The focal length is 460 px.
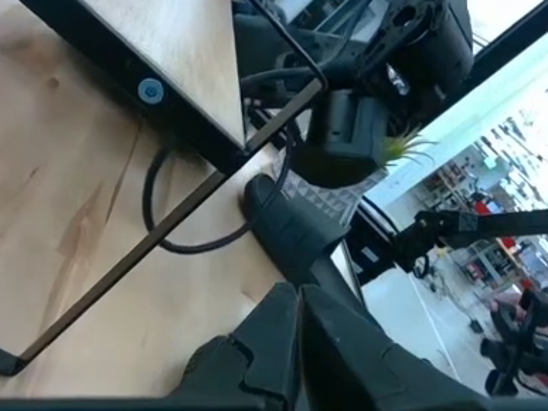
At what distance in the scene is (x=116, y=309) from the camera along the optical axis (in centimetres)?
26.6

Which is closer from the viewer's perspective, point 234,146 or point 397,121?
point 234,146

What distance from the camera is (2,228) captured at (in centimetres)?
23.6

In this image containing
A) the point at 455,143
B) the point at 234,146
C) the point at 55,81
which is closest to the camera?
the point at 234,146

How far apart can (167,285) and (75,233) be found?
7.3cm

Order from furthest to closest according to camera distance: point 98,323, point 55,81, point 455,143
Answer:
point 455,143, point 55,81, point 98,323

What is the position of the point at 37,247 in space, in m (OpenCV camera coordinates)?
(-0.132, 0.023, 0.249)

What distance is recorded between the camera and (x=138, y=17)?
0.500 feet

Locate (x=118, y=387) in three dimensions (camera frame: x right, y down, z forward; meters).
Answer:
(-0.082, 0.096, 0.235)

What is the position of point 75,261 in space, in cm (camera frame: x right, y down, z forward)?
(-11.7, 3.3, 26.5)

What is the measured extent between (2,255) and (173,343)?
0.115 m

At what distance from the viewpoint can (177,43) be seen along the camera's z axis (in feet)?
0.546

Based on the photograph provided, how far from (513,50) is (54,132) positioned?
637mm

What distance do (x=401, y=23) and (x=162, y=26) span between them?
25.3cm

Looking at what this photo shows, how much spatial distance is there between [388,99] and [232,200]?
0.631 feet

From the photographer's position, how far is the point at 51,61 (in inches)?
14.75

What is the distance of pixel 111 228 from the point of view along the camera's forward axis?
1.006 ft

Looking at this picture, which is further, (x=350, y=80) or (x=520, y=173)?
(x=520, y=173)

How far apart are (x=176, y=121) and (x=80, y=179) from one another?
193 millimetres

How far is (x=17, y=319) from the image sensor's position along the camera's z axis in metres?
0.214

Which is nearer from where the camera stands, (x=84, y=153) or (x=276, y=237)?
(x=84, y=153)

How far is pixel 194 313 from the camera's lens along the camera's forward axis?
1.054 feet

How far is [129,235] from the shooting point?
12.46 inches
